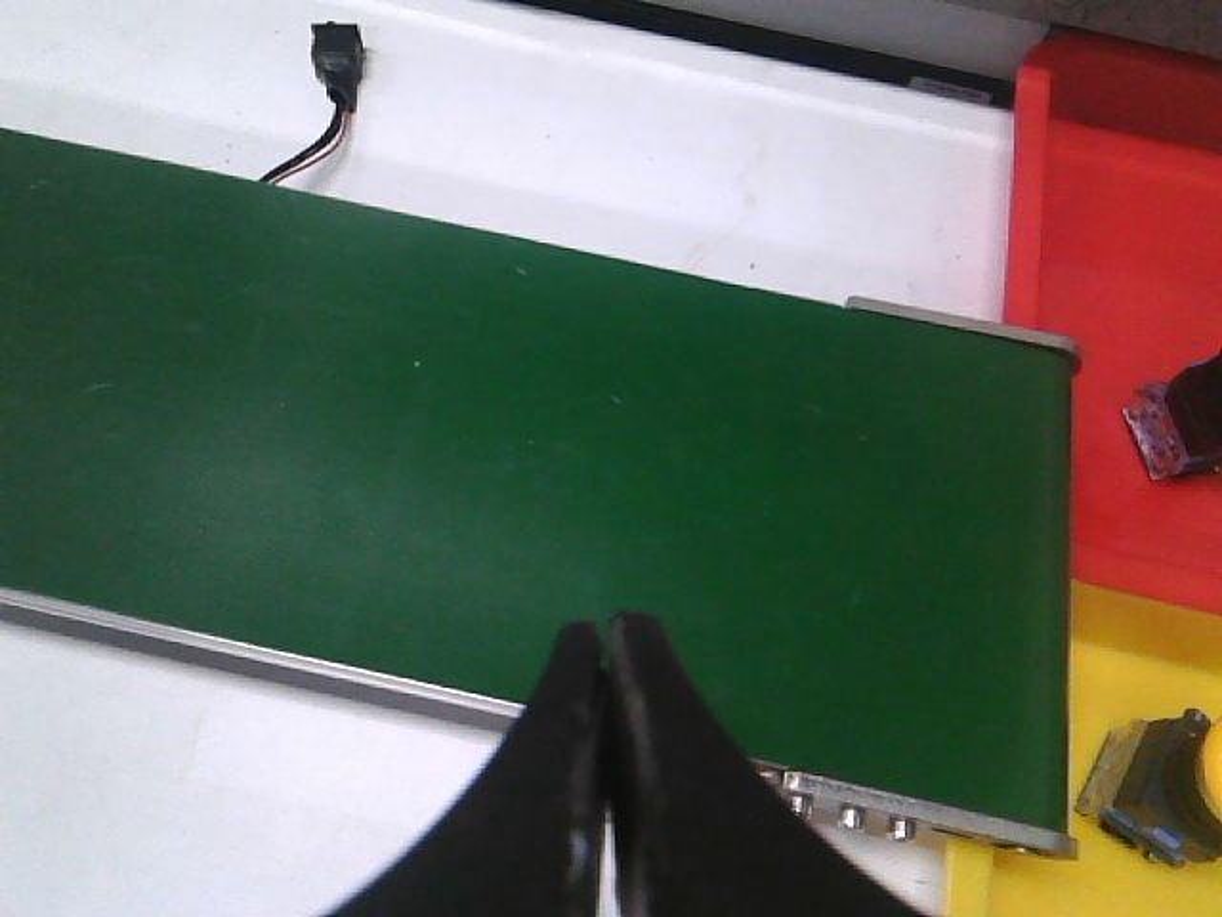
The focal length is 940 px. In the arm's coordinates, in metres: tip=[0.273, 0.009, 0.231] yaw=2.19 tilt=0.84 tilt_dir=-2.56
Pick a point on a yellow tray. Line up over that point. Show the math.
Yellow tray: pixel (1148, 658)
Where the gripper would land: (605, 822)
Gap right in the image ≈ 0.196 m
Gap up in the image ≈ 0.059 m
Image right, in the arm's axes = (cos(yaw), sin(yaw)) = (cos(2.19), sin(2.19)) = (-0.580, 0.814)
Image up, in the arm's axes = (-sin(yaw), cos(yaw)) = (-0.814, -0.580)
Move = gap right × image right + gap up × image up = 0.196 × (-0.580, 0.814) + 0.059 × (-0.814, -0.580) = (-0.162, 0.125) m
New position = tip + move = (0.273, 0.009) + (-0.162, 0.125) = (0.111, 0.134) m
Length of the move = √((-0.162)² + 0.125²) = 0.205 m
Lined up before the move (within 0.02 m)? 0.205 ≥ 0.02, so no
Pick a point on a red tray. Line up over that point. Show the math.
Red tray: pixel (1117, 144)
Where the gripper would land: (605, 822)
Gap right in the image ≈ 0.240 m
Gap up in the image ≈ 0.292 m
Image right, in the arm's axes = (cos(yaw), sin(yaw)) = (cos(2.19), sin(2.19)) = (-0.580, 0.814)
Image up, in the arm's axes = (-sin(yaw), cos(yaw)) = (-0.814, -0.580)
Move = gap right × image right + gap up × image up = 0.240 × (-0.580, 0.814) + 0.292 × (-0.814, -0.580) = (-0.377, 0.026) m
New position = tip + move = (0.273, 0.009) + (-0.377, 0.026) = (-0.104, 0.035) m
Length of the move = √((-0.377)² + 0.026²) = 0.378 m
Lined up before the move (within 0.02 m)? 0.378 ≥ 0.02, so no
